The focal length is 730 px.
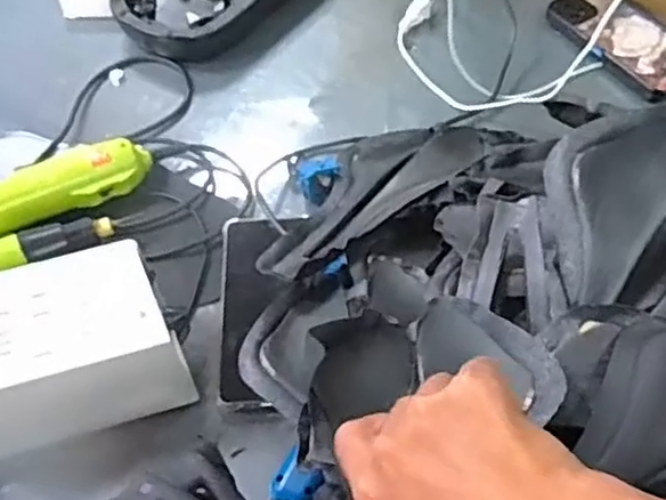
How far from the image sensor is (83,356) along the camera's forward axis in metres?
0.479

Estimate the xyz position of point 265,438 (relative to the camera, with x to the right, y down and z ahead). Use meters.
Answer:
(-0.049, 0.142, 0.533)

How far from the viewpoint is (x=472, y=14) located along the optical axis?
0.844 meters

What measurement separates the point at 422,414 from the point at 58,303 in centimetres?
32.8

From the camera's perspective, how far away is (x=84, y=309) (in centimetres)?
49.9

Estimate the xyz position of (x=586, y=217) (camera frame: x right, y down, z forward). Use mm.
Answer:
(152, -18, 427)

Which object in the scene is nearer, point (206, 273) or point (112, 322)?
point (112, 322)

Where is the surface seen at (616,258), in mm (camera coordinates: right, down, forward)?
(166, 6, 416)

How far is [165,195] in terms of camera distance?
2.176 ft

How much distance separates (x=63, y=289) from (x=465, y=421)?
0.345 m

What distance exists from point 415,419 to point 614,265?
8.27 inches

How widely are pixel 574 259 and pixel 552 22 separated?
44.5 cm

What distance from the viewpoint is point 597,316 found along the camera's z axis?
403mm

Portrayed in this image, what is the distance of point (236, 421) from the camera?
538 mm

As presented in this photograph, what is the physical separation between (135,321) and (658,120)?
1.176 feet

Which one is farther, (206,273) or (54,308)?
(206,273)

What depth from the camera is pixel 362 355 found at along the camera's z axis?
1.439ft

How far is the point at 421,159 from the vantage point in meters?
0.622

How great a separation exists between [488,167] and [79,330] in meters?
0.319

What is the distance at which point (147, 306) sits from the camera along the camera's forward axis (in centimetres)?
49.9
